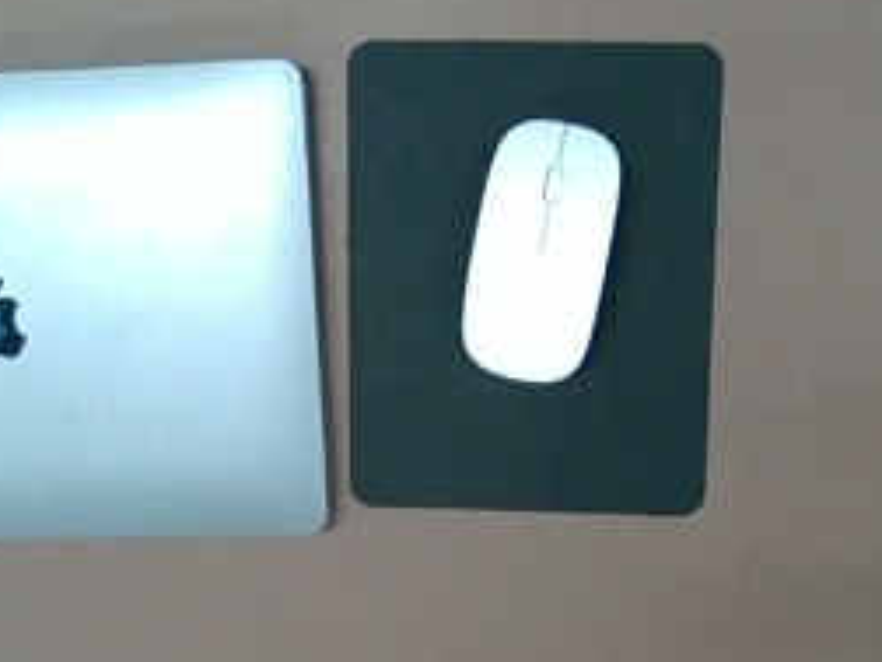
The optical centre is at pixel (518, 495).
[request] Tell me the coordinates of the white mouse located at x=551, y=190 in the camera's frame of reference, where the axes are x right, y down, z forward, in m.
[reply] [0.014, -0.132, 0.588]
